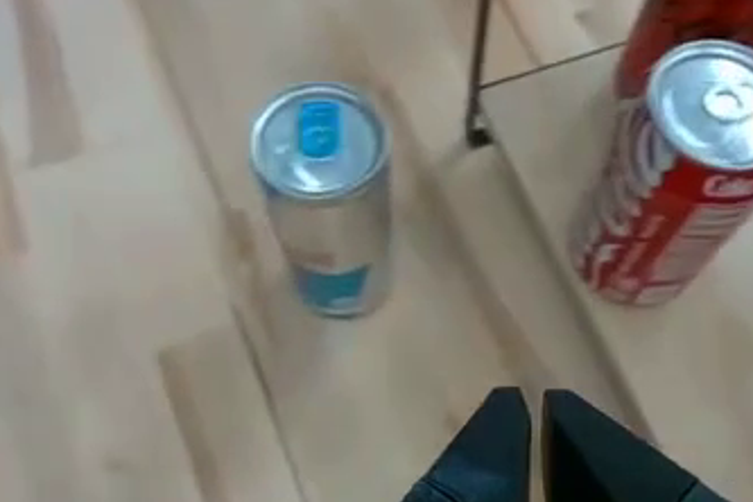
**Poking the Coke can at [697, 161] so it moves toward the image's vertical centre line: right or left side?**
Right.

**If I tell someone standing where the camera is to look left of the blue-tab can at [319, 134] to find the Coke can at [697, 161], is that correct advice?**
No.

